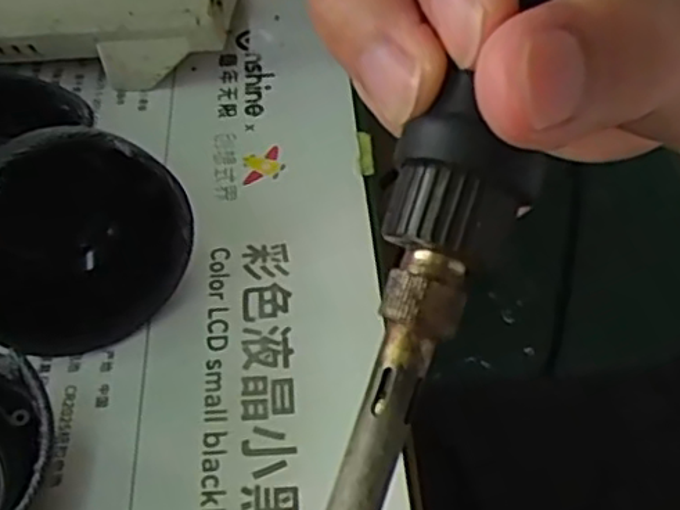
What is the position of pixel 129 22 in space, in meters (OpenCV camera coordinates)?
(-0.072, -0.079, 0.271)

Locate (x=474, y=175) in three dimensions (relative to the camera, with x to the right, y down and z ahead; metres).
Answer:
(0.021, -0.012, 0.125)

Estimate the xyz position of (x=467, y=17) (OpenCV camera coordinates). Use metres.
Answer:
(0.019, -0.035, 0.119)

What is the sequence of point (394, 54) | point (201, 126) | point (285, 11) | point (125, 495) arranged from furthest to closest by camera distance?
point (285, 11)
point (201, 126)
point (125, 495)
point (394, 54)

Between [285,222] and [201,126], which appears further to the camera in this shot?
[201,126]

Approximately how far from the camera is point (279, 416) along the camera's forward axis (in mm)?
211

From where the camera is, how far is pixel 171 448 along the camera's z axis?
204 mm

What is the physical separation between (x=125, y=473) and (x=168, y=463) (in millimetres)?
11

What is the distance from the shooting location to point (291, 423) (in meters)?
0.210

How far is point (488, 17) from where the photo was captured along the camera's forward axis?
0.117 meters

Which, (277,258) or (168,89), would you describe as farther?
(168,89)

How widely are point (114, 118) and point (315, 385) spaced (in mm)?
135

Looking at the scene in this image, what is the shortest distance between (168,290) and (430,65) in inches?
4.92

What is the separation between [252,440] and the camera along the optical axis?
20.7 centimetres

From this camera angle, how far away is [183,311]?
0.763 feet

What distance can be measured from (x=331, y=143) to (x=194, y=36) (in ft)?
0.199

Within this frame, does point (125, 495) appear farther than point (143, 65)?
No

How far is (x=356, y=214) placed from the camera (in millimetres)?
260

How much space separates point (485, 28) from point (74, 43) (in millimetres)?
204

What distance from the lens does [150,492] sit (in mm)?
196

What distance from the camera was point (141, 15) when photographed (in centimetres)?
26.9

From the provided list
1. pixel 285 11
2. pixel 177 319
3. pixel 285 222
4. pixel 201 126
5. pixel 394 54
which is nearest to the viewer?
pixel 394 54

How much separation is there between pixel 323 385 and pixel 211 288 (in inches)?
1.85
